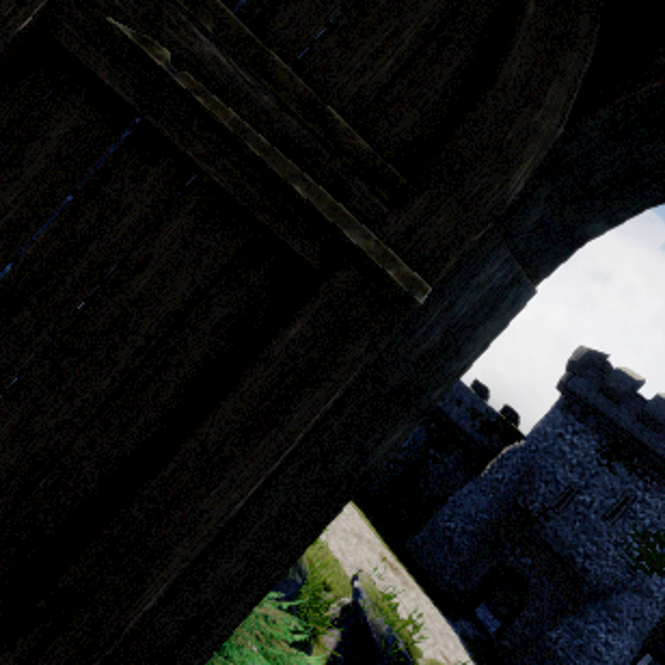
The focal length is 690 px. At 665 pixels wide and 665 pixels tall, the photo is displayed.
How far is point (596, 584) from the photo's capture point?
4188 centimetres

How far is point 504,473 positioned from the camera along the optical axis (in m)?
45.6

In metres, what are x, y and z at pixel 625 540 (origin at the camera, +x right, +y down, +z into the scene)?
(15.51, 10.75, 41.96)

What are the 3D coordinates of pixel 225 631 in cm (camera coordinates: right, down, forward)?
(-23, 59, 150)

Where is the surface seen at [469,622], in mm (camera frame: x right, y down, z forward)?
(7335, 15830, 43196)

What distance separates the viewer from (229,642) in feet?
10.1

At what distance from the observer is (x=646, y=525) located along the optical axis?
1643 inches

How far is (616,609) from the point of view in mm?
40814

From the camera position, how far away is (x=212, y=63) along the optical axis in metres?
0.89

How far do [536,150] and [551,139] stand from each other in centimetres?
3

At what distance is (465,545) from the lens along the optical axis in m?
45.0

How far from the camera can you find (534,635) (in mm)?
42423

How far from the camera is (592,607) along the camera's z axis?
135 feet

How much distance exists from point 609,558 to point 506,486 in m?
6.34
